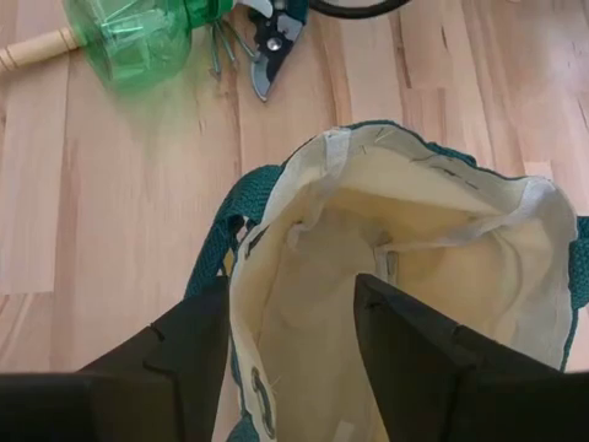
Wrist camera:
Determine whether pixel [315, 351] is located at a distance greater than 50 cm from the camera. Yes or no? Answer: no
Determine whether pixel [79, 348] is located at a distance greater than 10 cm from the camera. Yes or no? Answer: yes
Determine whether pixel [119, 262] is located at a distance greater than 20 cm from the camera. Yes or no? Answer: yes
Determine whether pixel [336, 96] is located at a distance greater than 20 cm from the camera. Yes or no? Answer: yes
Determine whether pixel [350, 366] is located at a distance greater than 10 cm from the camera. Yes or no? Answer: yes
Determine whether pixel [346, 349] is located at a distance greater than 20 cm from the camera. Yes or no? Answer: yes
